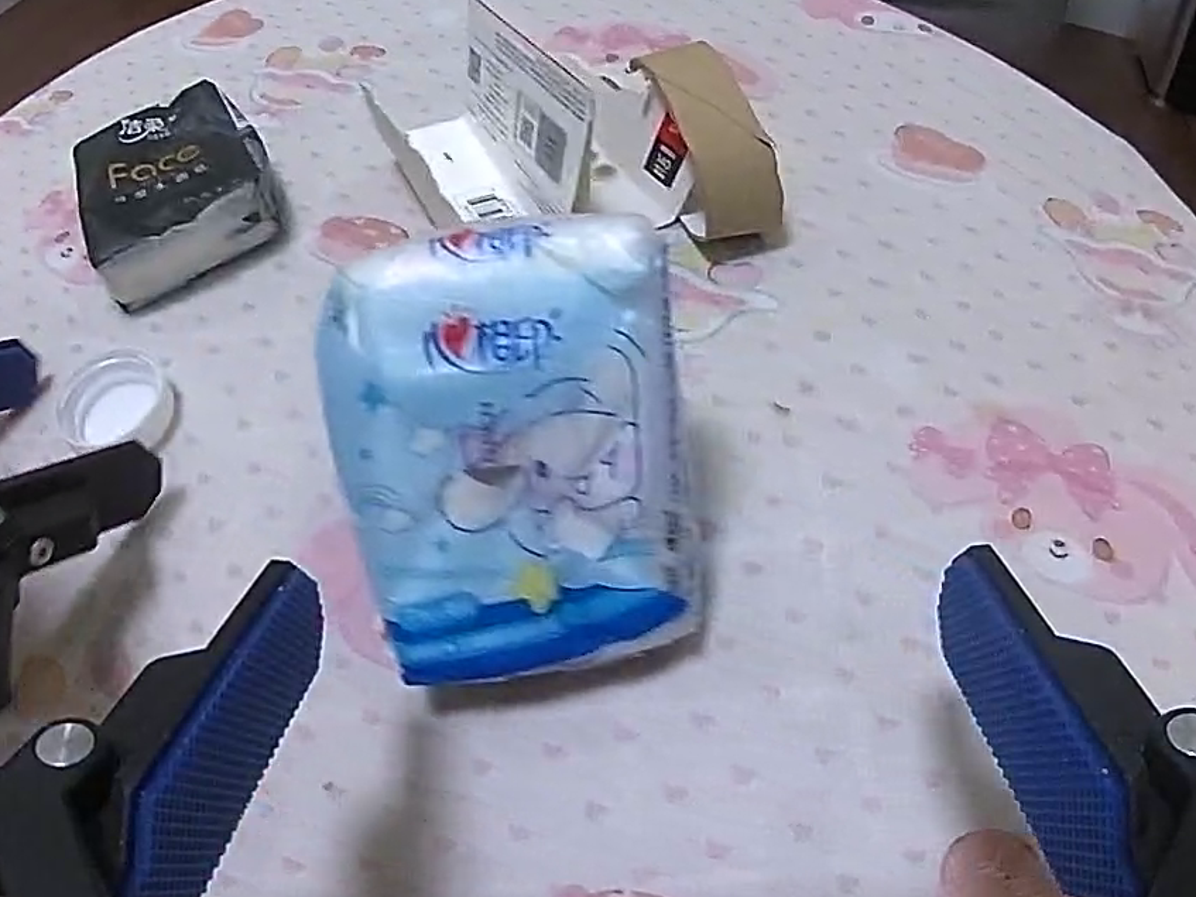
**Question:** If you cropped rows off the bottom of the photo one at a time, which of the blue tissue pack or the brown tape roll would disappear first?
**Answer:** The blue tissue pack.

**Question:** Suppose the brown tape roll is centered in the frame; which way should the camera turn to center the blue tissue pack instead, left or right?
**Answer:** Left.

**Question:** If I'm looking into the lens and want the blue tissue pack moved next to the brown tape roll, do I move it to my left or right?
**Answer:** Left.

**Question:** Reading the picture upward from its lower edge, which comes last, the blue tissue pack or the brown tape roll?
**Answer:** The brown tape roll.

**Question:** To make 'the brown tape roll is ___ the camera than the blue tissue pack' false, which would you put in the blank, farther from or closer to?
**Answer:** Closer to.

